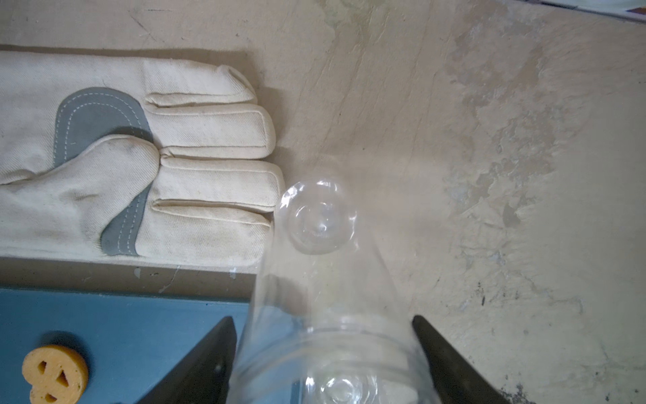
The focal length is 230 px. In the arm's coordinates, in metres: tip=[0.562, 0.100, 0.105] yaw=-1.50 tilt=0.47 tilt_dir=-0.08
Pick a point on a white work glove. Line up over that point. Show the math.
White work glove: pixel (84, 208)
Spot straight below the gripper: (314, 269)
Error right in the picture ~ -0.155 m
Error up in the picture ~ 0.045 m
Picture right, in the arm's axes = (cos(yaw), sin(yaw)) = (cos(-1.50), sin(-1.50)) = (0.071, -0.997)
Picture up, in the arm's axes = (-sin(yaw), cos(yaw)) = (0.997, 0.071)
Move = error right * picture right + error up * picture up = -0.155 * (0.071, -0.997) + 0.045 * (0.997, 0.071) = (0.034, 0.158) m
New position = tip + move = (0.562, 0.100) + (0.034, 0.158) = (0.596, 0.258) m
Length of the move = sqrt(0.034**2 + 0.158**2) = 0.162 m
Lined up before the move (within 0.02 m)? 0.162 >= 0.02, so no
